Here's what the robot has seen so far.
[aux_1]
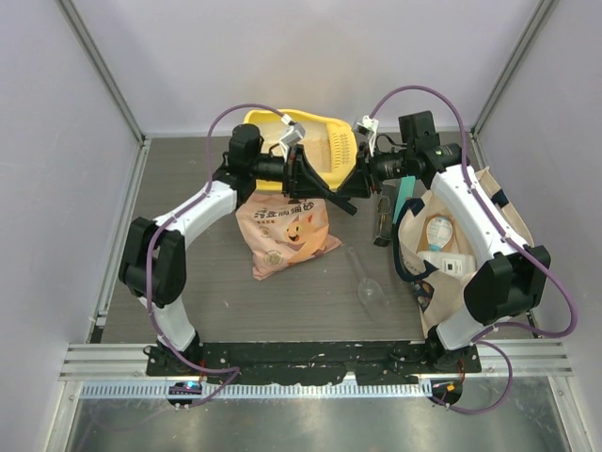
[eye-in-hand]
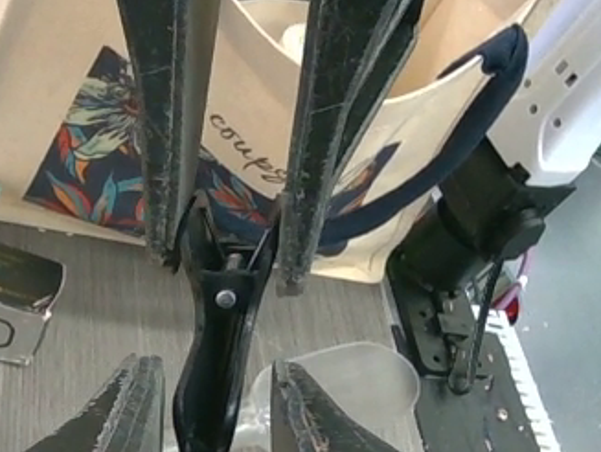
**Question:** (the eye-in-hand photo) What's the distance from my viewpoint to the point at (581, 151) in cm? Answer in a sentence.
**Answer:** Its depth is about 47.7 cm.

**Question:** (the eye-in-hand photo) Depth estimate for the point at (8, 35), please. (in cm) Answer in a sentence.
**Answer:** It's 35.8 cm away.

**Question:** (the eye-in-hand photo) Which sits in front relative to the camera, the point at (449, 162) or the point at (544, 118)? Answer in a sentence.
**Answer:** The point at (449, 162) is nearer the lens.

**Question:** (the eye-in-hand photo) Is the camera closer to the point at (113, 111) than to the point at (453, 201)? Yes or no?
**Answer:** Yes.

